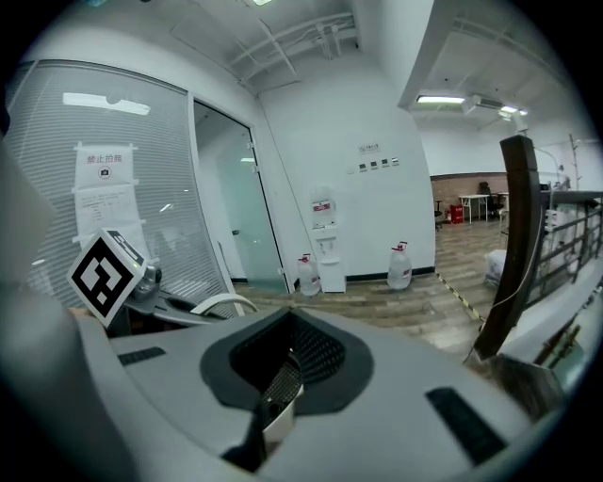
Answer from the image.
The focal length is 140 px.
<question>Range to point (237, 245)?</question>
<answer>2114 mm.</answer>
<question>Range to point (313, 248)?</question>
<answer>1863 mm.</answer>
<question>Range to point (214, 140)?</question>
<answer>1770 mm.</answer>
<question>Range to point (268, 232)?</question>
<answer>1731 mm.</answer>
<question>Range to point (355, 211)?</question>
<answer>1568 mm.</answer>
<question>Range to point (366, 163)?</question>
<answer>1371 mm.</answer>
